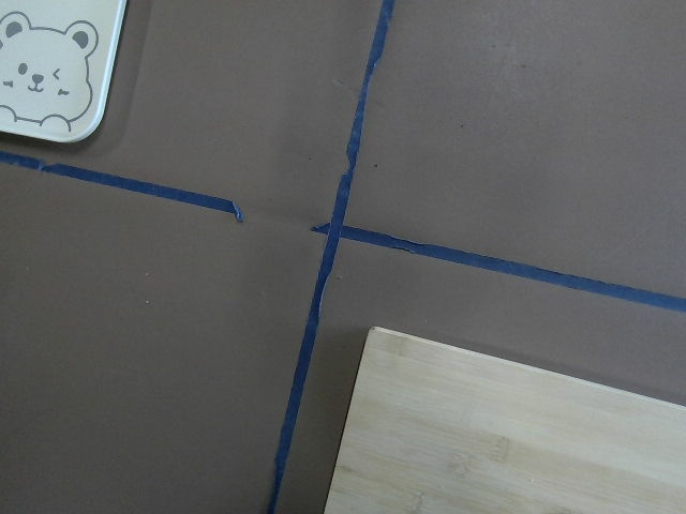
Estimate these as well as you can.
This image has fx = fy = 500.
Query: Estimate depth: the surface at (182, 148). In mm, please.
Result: 425
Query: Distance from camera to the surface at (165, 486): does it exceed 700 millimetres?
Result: No
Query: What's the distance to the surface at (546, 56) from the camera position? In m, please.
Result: 0.389
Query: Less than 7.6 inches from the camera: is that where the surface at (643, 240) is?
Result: No
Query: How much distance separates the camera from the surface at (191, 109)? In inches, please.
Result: 16.7
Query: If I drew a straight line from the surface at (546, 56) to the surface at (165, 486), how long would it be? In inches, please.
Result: 18.4
